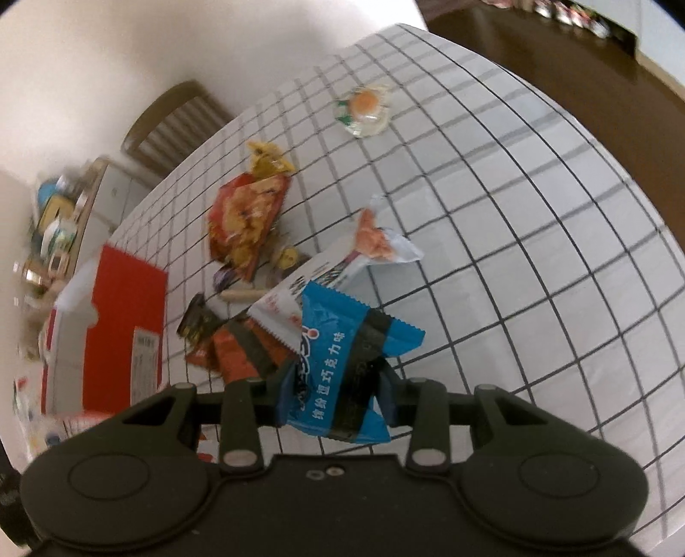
The camera is separated from the blue chocolate packet near (343, 364) by 4.7 inches.
The camera is separated from point (377, 494) by 1.8 inches.
The camera is separated from point (165, 70) by 30.6 inches.
The camera is separated from point (469, 37) by 53.2 inches.
The camera is separated from point (201, 278) by 13.7 inches.
The camera is separated from point (506, 283) by 7.7 inches.
By my estimate, point (324, 262) is 8.5 inches from the camera.
